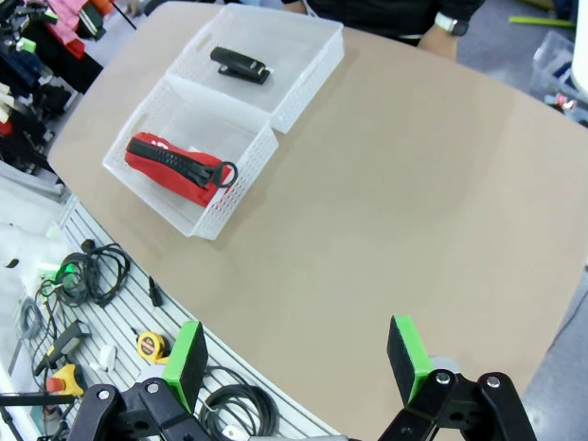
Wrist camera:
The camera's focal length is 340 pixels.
Need depth of the spot at pixel [480, 188] from the camera. -> 0.442 meters
Where along the depth axis is the spot at pixel [540, 167], counting from the camera? -> 0.419 meters
Estimate the camera's range to the spot at pixel [258, 73]. -> 0.586 meters
Using depth, how far is the spot at pixel [540, 167] from the spot at pixel [292, 424]? -> 0.593 meters
Say which is nearer to the lens: the spot at pixel [57, 97] or the spot at pixel [508, 128]. -> the spot at pixel [508, 128]
Work out how far the spot at pixel [258, 73] is from the spot at pixel [480, 188]. -> 0.422 meters
The spot at pixel [338, 263] to the spot at pixel [508, 128], how far? -> 0.342 meters
Estimate the distance from the camera to the spot at pixel [338, 263]. -> 0.475 meters
